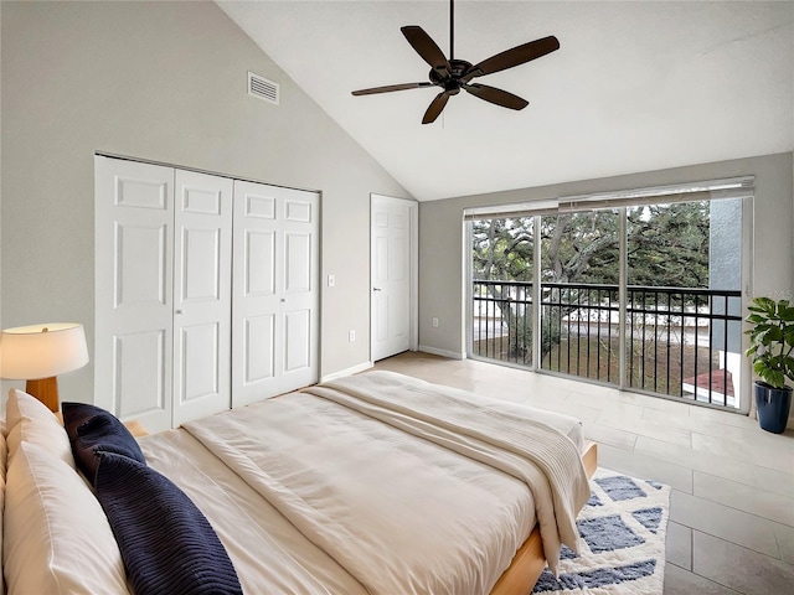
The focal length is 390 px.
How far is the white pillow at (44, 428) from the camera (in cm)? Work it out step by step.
Edge pixels: (10, 389), (10, 459)
True span ~ 22.2 cm
Span in the image = 459 - 389 = 70 px
Distance from the camera = focal length * true span / span in the image = 390 * 22.2 / 70 = 123.7 cm
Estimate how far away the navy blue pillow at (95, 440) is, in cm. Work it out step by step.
Edge pixels: (63, 402), (93, 483)
True span ~ 28.3 cm
Span in the image = sqrt((93 - 63)**2 + (483 - 402)**2) = 86 px
Distance from the camera = focal length * true span / span in the image = 390 * 28.3 / 86 = 128.3 cm
